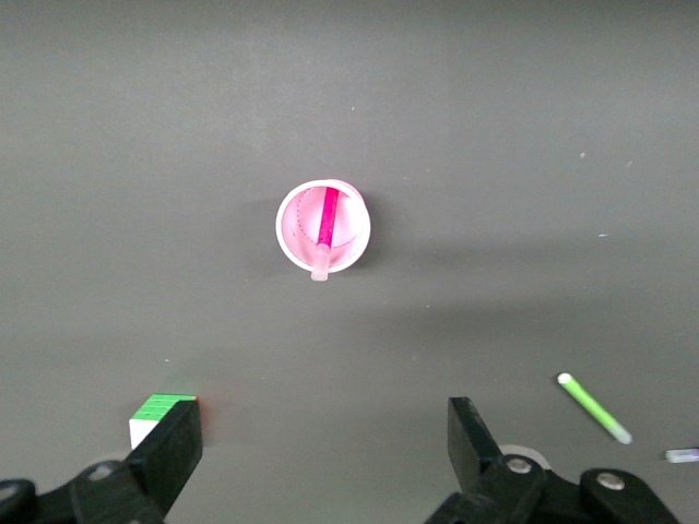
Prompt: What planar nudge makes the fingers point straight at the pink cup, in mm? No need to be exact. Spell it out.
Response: left: fifty millimetres; up: eighty-four millimetres

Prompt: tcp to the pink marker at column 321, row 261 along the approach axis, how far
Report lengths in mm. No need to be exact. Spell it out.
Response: two hundred fifty millimetres

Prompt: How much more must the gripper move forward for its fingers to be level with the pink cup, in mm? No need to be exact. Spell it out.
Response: three hundred forty-two millimetres

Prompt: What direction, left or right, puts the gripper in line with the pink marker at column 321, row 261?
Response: left

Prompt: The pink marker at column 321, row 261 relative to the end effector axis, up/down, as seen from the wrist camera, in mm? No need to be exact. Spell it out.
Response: up: forty-six millimetres

